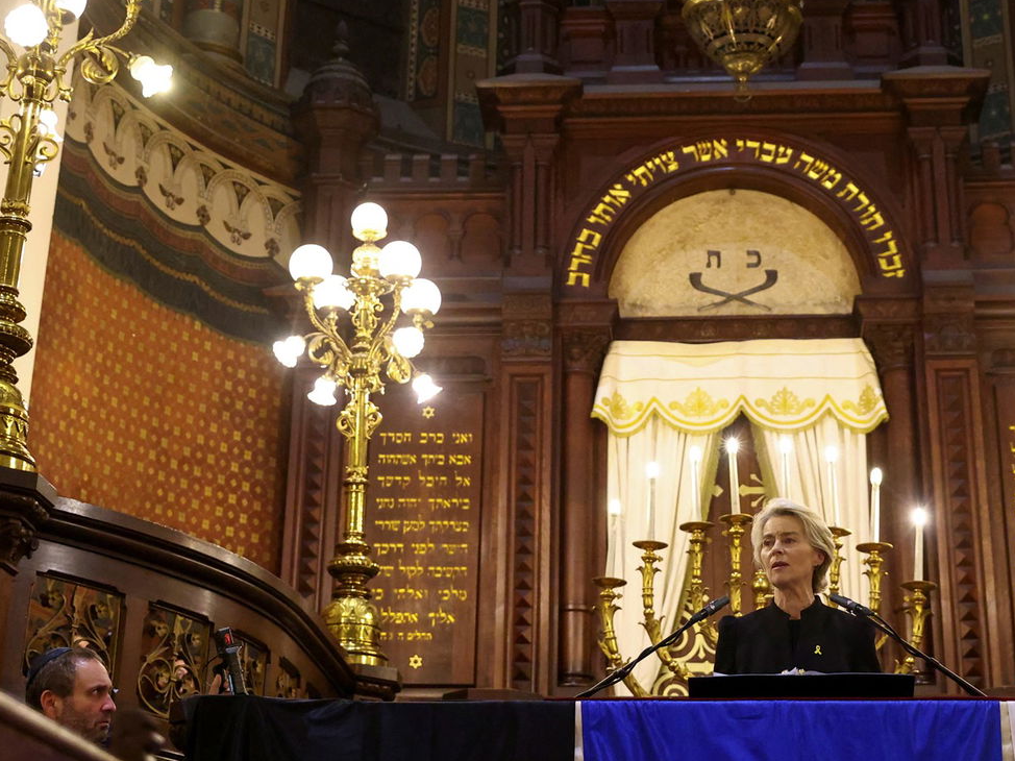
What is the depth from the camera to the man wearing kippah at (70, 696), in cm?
532.4
